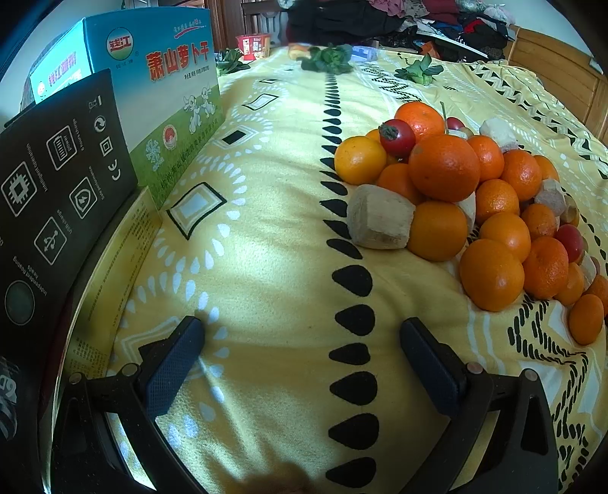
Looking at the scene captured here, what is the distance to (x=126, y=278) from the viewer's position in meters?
0.099

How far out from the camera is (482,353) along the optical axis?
0.079 metres

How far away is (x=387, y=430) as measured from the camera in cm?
6.4

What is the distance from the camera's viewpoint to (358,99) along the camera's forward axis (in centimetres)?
24.7

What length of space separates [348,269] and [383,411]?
63mm

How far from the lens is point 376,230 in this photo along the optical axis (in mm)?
106

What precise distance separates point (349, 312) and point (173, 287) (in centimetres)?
8.6

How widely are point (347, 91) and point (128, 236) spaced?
1.042 ft

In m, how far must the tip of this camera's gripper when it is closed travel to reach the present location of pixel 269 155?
0.119

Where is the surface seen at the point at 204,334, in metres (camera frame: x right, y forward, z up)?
(-0.043, 0.091, -0.035)

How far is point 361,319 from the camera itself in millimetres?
92

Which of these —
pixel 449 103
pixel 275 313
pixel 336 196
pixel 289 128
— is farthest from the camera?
pixel 449 103

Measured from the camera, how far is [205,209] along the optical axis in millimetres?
129

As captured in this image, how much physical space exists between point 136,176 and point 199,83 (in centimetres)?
13.0

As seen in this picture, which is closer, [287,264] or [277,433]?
[277,433]

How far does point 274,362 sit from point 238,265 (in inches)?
1.90

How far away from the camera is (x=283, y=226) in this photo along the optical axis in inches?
4.55

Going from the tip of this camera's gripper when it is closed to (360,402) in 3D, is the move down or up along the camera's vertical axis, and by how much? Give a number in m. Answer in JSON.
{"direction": "down", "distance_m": 0.021}

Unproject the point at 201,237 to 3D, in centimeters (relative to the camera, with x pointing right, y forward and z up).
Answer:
(-5.6, 11.9, 0.9)

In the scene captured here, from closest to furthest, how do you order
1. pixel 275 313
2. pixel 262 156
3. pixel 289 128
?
pixel 275 313 → pixel 262 156 → pixel 289 128

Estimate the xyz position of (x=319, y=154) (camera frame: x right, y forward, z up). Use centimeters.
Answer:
(1.3, 17.4, 7.8)

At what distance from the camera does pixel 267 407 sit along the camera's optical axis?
7.2cm

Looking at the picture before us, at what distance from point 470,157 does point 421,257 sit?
0.203ft

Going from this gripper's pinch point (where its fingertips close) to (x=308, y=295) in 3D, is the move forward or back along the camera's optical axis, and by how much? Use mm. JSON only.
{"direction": "back", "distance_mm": 34}

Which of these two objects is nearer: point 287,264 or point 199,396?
point 199,396

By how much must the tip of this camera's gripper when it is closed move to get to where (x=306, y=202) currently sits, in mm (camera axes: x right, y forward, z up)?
(2, 0, 64)

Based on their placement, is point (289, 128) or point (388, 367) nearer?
point (388, 367)
